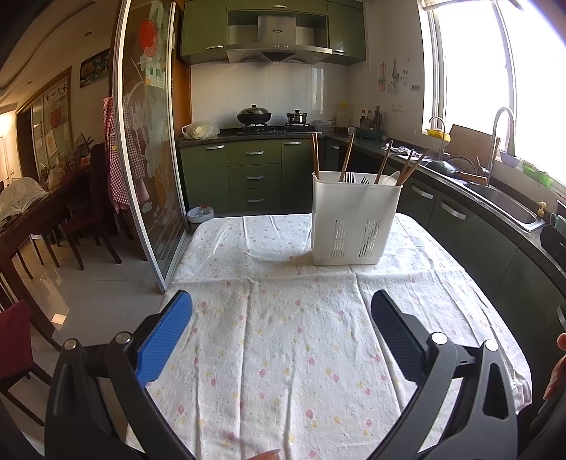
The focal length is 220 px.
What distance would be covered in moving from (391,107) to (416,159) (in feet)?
2.91

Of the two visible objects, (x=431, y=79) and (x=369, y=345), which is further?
(x=431, y=79)

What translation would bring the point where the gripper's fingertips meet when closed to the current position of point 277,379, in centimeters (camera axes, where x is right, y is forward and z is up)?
(-0.4, 7.9, -13.6)

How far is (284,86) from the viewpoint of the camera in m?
1.96

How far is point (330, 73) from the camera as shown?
1928 mm

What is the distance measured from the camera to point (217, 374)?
0.21 m

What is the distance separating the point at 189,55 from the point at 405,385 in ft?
7.74

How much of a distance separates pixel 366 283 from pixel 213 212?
5.525 feet

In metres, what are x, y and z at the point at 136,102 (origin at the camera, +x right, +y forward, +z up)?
(-0.805, 0.845, 0.717)

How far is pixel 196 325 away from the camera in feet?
0.90

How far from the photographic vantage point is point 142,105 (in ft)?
3.05

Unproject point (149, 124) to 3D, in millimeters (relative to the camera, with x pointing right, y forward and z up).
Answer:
(-827, 1062, 675)

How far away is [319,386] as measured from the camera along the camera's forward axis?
20.0 centimetres

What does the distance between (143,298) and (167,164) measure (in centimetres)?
99.7

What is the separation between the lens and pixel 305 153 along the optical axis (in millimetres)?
1825

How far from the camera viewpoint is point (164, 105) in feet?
4.17

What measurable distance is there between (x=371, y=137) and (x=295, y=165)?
29.50 inches

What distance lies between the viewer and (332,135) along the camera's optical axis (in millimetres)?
1769

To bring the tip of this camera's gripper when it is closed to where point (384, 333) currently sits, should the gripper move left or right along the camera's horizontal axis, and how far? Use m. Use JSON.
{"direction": "right", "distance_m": 0.051}

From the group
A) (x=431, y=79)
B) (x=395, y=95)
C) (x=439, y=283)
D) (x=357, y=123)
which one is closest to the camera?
(x=439, y=283)

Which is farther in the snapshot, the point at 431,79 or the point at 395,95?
the point at 395,95

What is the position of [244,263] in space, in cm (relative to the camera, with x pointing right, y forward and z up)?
(-6.8, 39.7, -5.8)

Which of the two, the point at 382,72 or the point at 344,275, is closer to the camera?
the point at 344,275

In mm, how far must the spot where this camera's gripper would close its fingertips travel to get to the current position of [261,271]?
253

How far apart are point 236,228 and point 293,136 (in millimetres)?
1479

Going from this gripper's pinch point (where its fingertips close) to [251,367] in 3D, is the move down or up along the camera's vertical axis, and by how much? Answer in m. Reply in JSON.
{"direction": "down", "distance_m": 0.127}

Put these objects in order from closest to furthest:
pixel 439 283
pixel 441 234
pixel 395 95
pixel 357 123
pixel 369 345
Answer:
pixel 369 345 < pixel 439 283 < pixel 441 234 < pixel 395 95 < pixel 357 123
